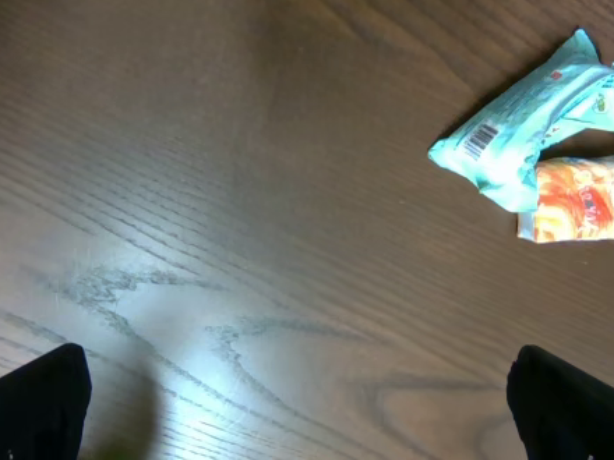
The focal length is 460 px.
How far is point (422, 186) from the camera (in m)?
0.306
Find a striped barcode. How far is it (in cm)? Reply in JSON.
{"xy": [484, 133], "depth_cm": 27.8}
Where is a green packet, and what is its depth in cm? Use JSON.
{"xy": [571, 98], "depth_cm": 26.1}
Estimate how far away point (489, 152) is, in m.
0.273
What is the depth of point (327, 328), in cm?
31.6
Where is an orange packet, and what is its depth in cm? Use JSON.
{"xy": [590, 197], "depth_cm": 29.0}
